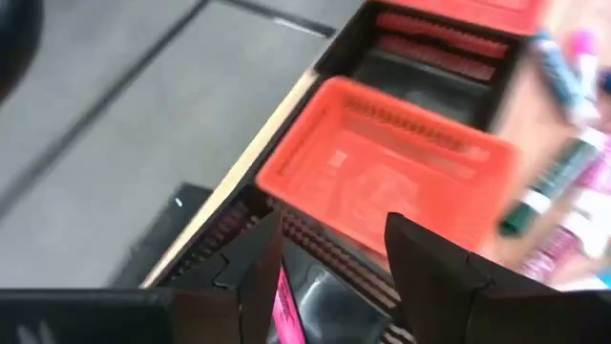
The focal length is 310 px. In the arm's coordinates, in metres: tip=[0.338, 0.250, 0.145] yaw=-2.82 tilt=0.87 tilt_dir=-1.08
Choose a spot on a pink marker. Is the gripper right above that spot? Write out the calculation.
Pink marker: pixel (584, 41)
Going straight down, the gripper lands at: (358, 287)
Error right in the picture ~ 0.234 m
Error up in the picture ~ 0.221 m
Picture right, in the arm's axes = (cos(yaw), sin(yaw)) = (cos(-2.82), sin(-2.82)) = (-0.949, -0.316)
Picture up, in the arm's axes = (-sin(yaw), cos(yaw)) = (0.316, -0.949)
Move = error right * picture right + error up * picture up = 0.234 * (-0.949, -0.316) + 0.221 * (0.316, -0.949) = (-0.152, -0.284) m
New position = tip + move = (0.338, 0.250) + (-0.152, -0.284) = (0.186, -0.034) m
Length of the move = sqrt((-0.152)**2 + (-0.284)**2) = 0.322 m
Lined up (within 0.02 m)? 0.322 >= 0.02, so no
